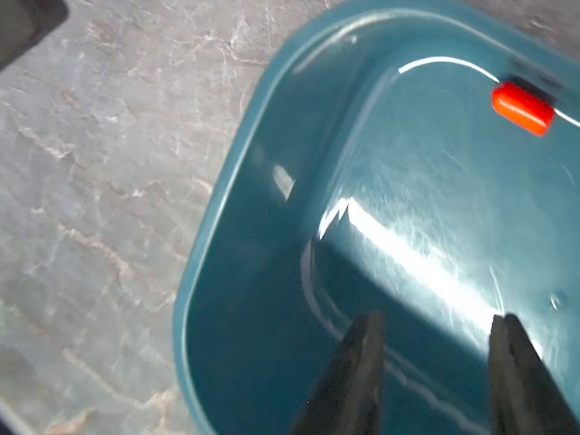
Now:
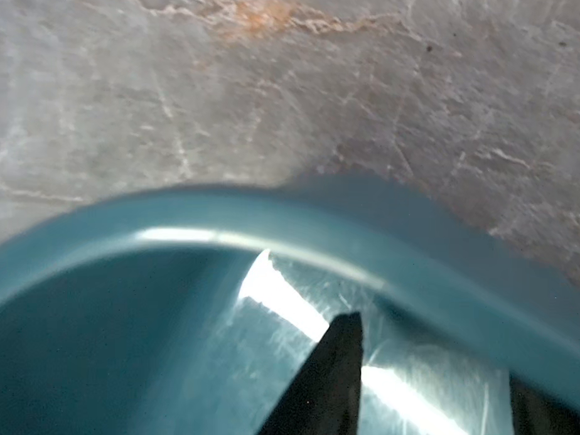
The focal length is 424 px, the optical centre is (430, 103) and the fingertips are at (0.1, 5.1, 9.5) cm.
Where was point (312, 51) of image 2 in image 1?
out of view
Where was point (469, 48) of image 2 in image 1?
out of view
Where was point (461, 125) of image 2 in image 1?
[510, 6]
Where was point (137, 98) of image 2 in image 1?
[310, 0]
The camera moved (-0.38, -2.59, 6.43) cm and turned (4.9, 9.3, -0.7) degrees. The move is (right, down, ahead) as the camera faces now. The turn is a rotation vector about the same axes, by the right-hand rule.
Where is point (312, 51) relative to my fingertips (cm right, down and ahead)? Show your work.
Match in image 1: out of view, so can't triangulate
Depth by eye ≈ 10.8 cm
Right of the camera = (x - centre x) × depth / focal length = (312 - 430) × 10.8 / 424 = -3.0 cm
Down from the camera = (y - centre y) × depth / focal length = (51 - 103) × 10.8 / 424 = -1.3 cm
Offset = (right, down, depth) - fingertips = (-3.0, -1.3, 10.8) - (0.1, 5.1, 9.5) = (-3.1, -6.4, 1.3) cm
Between the fingers? no
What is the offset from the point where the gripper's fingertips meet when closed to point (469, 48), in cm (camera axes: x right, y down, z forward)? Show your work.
Match in image 1: out of view, so can't triangulate
Depth by eye ≈ 10.6 cm
Right of the camera = (x - centre x) × depth / focal length = (469 - 430) × 10.6 / 424 = 1.0 cm
Down from the camera = (y - centre y) × depth / focal length = (48 - 103) × 10.6 / 424 = -1.4 cm
Offset = (right, down, depth) - fingertips = (1.0, -1.4, 10.6) - (0.1, 5.1, 9.5) = (0.9, -6.5, 1.1) cm
Between the fingers? no
